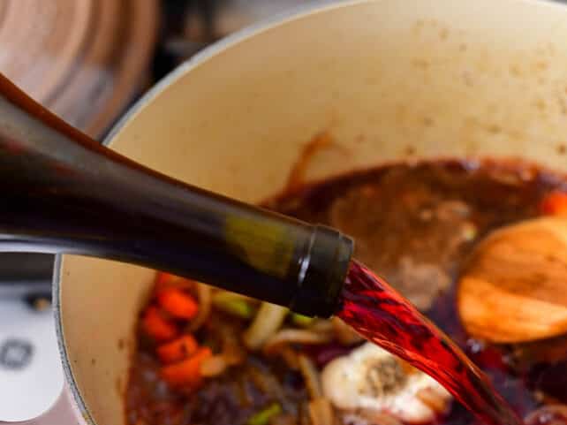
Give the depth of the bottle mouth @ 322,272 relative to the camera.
45.2 cm

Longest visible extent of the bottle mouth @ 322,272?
2.8 cm

